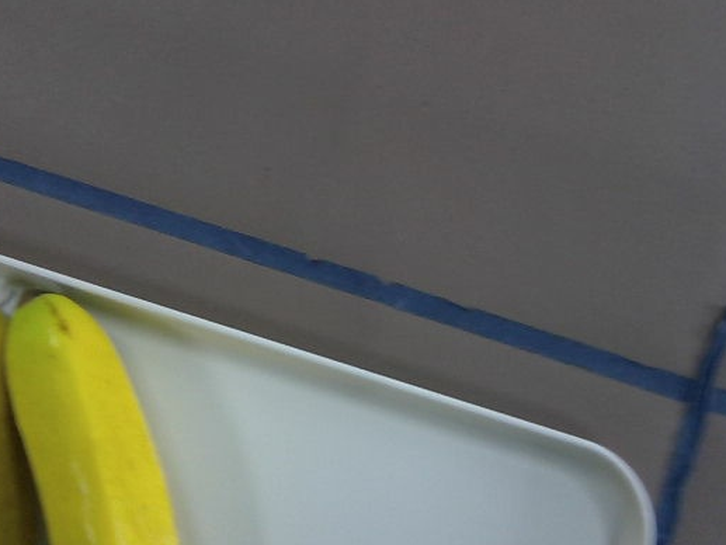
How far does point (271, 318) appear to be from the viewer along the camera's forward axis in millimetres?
268

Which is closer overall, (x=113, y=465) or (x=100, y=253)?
(x=113, y=465)

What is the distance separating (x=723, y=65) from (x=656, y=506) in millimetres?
192

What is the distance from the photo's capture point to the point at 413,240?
27.4 centimetres

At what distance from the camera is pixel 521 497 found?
256mm

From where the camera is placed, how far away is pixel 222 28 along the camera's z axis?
28.7 centimetres

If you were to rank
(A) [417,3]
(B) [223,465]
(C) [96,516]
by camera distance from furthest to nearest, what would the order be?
1. (A) [417,3]
2. (B) [223,465]
3. (C) [96,516]

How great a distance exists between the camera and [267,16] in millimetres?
289

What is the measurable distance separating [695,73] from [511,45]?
82mm

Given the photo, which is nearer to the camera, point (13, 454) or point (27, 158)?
point (13, 454)

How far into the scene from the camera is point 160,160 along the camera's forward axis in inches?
10.91

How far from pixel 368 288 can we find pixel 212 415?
0.081 meters

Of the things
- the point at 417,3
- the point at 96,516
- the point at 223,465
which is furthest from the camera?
the point at 417,3

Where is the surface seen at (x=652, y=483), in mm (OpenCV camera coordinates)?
(116, 85, 261)

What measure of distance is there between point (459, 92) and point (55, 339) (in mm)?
189

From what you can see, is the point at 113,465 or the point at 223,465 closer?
the point at 113,465

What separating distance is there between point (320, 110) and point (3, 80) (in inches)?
5.40

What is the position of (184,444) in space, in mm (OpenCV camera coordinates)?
(-70, 68, 257)

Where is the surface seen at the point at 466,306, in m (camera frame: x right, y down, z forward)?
(0.043, 0.014, 0.270)

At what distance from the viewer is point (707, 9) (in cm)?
29.3

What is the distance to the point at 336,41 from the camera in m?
0.287

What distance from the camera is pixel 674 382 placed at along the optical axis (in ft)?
0.880

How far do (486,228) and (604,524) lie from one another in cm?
12.7
